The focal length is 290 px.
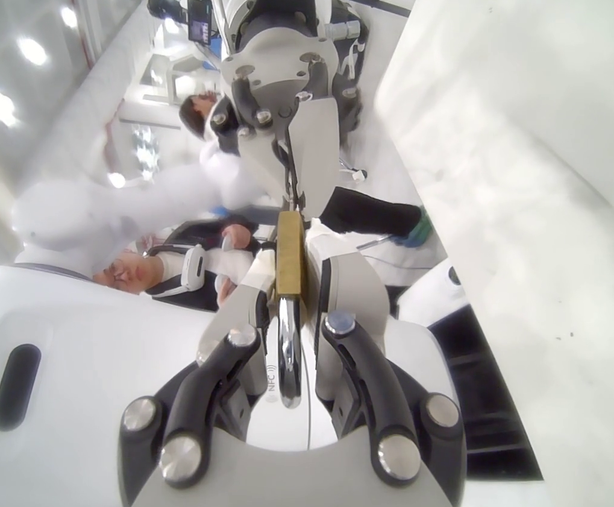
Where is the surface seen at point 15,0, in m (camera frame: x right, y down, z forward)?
(-3.196, -2.792, 2.771)

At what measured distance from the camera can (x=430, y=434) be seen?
66 millimetres

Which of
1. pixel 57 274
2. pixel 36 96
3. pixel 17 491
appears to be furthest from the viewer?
pixel 36 96

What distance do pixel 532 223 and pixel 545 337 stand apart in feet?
0.290

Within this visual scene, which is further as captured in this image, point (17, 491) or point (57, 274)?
point (57, 274)

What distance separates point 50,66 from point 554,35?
17.144ft

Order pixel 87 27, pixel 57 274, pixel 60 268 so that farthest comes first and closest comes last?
pixel 87 27
pixel 60 268
pixel 57 274

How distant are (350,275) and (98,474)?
0.291 metres

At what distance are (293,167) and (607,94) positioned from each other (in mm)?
217

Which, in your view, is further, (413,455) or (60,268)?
(60,268)

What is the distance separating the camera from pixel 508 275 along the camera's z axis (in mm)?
246

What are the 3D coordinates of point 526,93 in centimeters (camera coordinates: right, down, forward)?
(18.4, -13.4, 23.7)

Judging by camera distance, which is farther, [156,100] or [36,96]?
[156,100]

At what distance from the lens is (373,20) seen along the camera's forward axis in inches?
76.12

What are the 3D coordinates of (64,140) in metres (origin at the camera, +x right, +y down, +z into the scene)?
(-3.181, -1.485, 3.639)

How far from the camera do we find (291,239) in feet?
0.347

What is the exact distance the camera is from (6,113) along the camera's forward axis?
309.0cm

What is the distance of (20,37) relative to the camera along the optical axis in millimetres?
2983

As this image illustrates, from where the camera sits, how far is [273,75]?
16.4cm

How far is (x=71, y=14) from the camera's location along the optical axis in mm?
3465

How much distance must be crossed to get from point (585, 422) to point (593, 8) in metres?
0.282

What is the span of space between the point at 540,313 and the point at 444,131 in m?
0.222

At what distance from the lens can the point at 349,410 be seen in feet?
0.245
